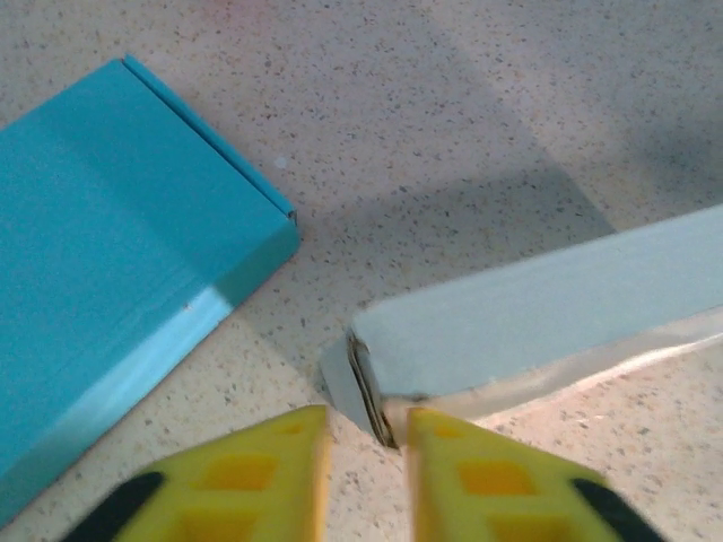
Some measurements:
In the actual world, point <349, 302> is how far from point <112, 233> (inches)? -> 4.6 in
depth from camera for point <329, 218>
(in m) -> 0.248 m
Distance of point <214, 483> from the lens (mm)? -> 70 mm
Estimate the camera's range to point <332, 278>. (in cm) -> 23.7 cm
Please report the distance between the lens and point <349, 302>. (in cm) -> 23.4 cm
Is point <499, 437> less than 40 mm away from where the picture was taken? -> No
